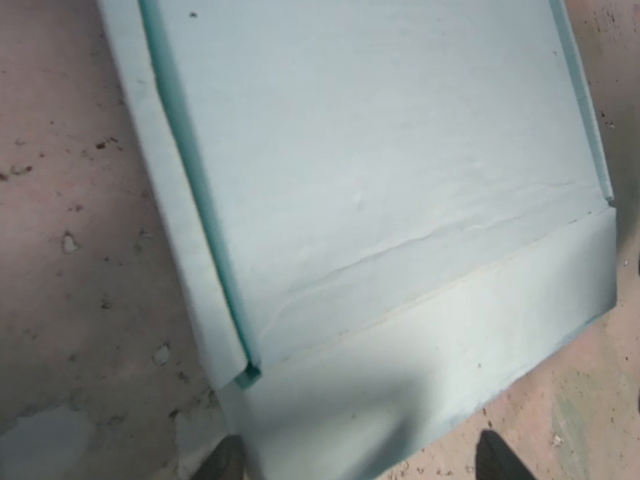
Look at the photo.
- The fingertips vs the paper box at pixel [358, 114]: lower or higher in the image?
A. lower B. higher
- A. lower
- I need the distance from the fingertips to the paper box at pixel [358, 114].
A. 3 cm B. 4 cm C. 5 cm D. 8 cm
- D. 8 cm
